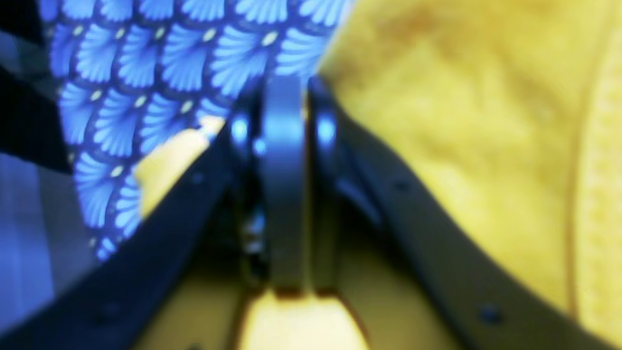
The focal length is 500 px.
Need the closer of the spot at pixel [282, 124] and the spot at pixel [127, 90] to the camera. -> the spot at pixel [282, 124]
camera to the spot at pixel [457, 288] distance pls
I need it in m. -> approximately 0.063m
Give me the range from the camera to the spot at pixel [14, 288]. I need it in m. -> approximately 1.279m
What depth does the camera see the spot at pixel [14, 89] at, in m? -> approximately 0.854m
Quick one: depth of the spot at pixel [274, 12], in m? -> approximately 0.159m
